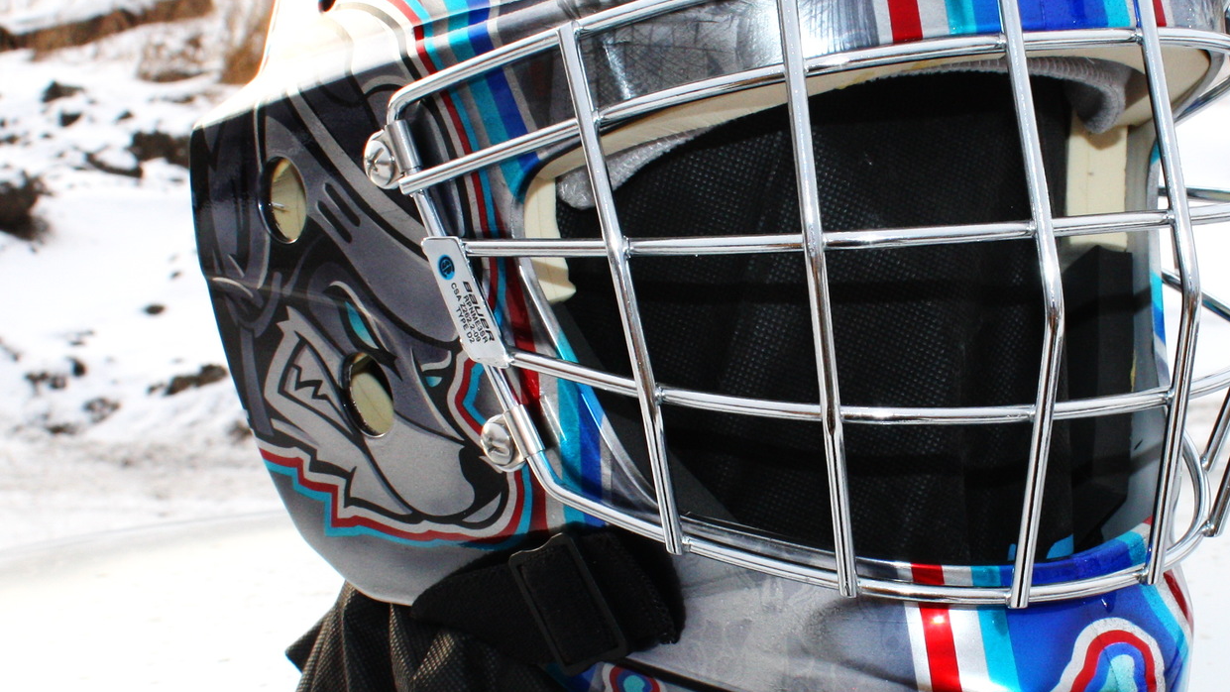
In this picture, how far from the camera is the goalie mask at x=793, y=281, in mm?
535 millimeters.
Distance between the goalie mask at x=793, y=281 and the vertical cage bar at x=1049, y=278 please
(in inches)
Around 3.1 inches, point to point.
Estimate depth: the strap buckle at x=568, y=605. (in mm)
Its depth is about 532 millimeters.
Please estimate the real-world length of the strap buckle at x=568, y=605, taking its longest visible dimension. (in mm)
Maybe 29 millimeters.
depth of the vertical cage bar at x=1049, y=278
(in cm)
It's 47.2 centimeters away.
